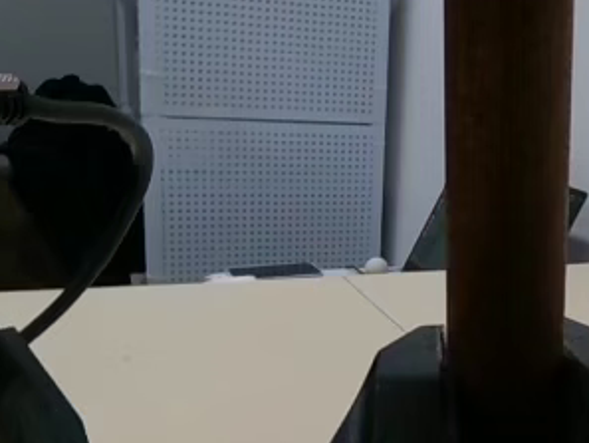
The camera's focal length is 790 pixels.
Roughly how far is the spot at pixel (474,122) from the spot at pixel (572,324) in the actual scene? ~2.8 centimeters
how far apart the spot at pixel (520,227) and the spot at pixel (40,420) ~14.7 centimeters
What's the distance to the spot at pixel (474,122) from the camera position? ~7.1 centimeters
Work out which of the spot at pixel (520,227) and the spot at pixel (8,388) is closer to the camera. the spot at pixel (520,227)
What's the depth to the spot at pixel (500,235)? ~7.2 centimeters
How far away from the viewer does the spot at pixel (429,428) sit? ~6.7 centimeters
